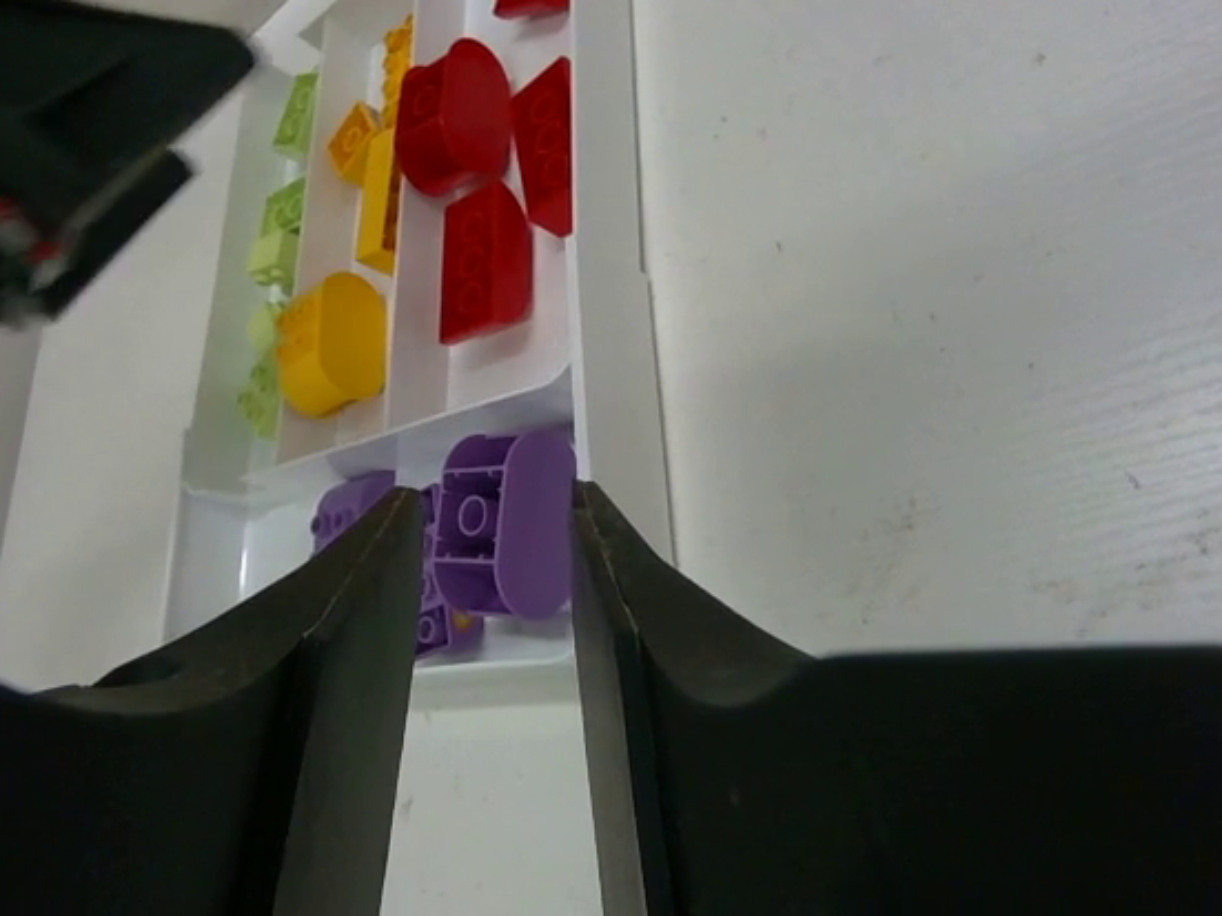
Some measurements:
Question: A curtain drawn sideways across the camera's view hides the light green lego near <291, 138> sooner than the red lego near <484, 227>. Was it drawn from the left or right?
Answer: Left.

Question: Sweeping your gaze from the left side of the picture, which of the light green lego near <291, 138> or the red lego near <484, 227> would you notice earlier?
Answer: The light green lego.

